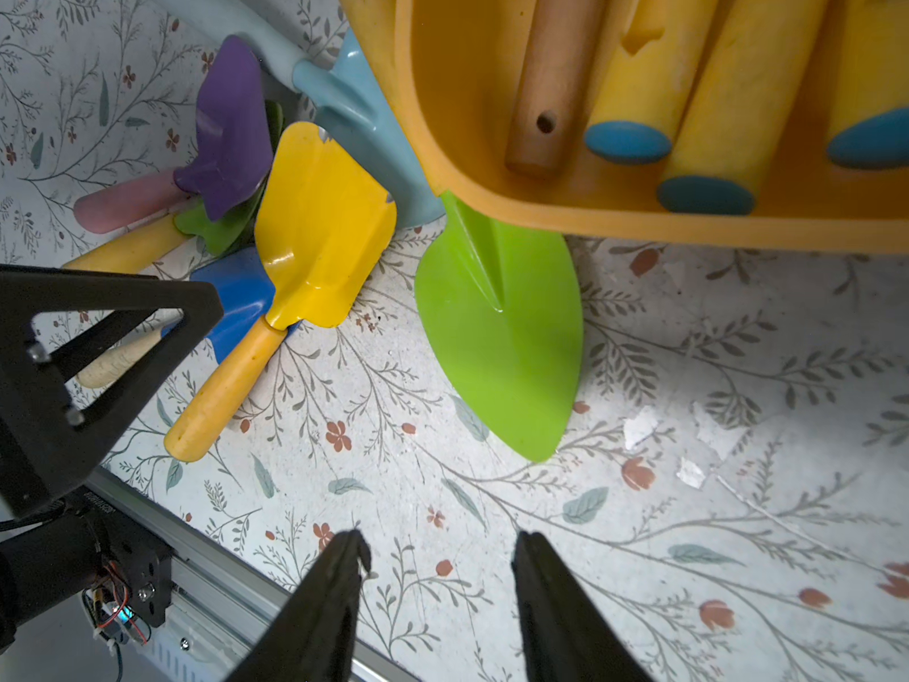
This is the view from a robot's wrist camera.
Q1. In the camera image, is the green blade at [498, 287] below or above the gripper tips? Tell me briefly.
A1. The green blade at [498, 287] appears above the gripper tips in the camera image.

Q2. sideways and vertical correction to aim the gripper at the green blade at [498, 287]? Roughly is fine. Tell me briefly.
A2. Shift it 2cm right and 3cm up.

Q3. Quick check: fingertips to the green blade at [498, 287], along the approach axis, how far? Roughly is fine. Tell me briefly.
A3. Around 10cm to go.

